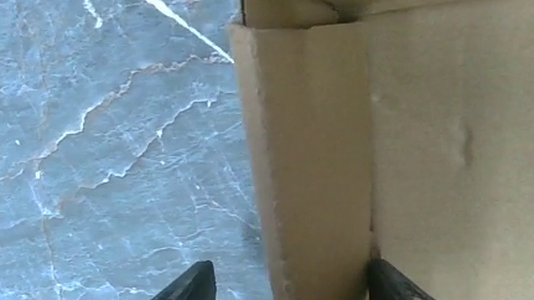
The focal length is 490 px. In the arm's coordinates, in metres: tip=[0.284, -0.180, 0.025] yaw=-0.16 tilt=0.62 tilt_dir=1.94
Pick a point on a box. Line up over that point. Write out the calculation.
Box: pixel (461, 81)
Where the gripper would land: (296, 260)
Gap right in the image ~ 0.045 m
Gap up in the image ~ 0.058 m
Image right, in the arm's axes = (cos(yaw), sin(yaw)) = (cos(-0.16), sin(-0.16)) = (0.987, -0.159)
Image up, in the arm's axes = (-sin(yaw), cos(yaw)) = (0.159, 0.987)
Move = gap right * image right + gap up * image up = 0.045 * (0.987, -0.159) + 0.058 * (0.159, 0.987) = (0.054, 0.050) m
Goal = tip + move = (0.284, -0.180) + (0.054, 0.050) = (0.338, -0.130) m
Length of the move = sqrt(0.054**2 + 0.050**2) = 0.074 m
Lined up to begin with (within 0.02 m)? 0.074 >= 0.02, so no
